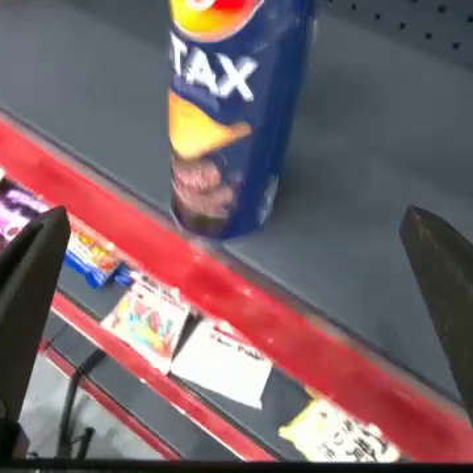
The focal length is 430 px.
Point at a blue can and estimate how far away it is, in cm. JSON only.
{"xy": [234, 118], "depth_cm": 16.8}
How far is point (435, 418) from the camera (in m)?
0.225
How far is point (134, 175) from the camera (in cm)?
30.0
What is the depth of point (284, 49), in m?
0.144
